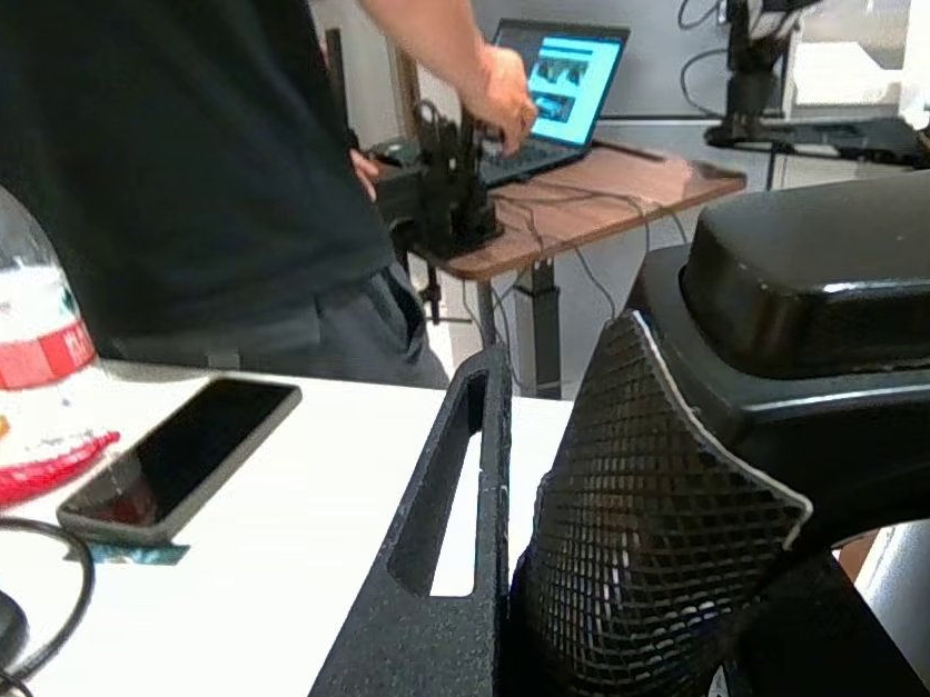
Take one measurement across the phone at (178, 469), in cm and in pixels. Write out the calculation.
Physical size ≈ 16.9 cm
Edges: (92, 541), (284, 383)
Size in pixels = √((284 - 92)² + (541 - 383)²) = 249 px
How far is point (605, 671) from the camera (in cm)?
7.0
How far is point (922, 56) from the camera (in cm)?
114.4
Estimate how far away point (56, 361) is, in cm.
43.8
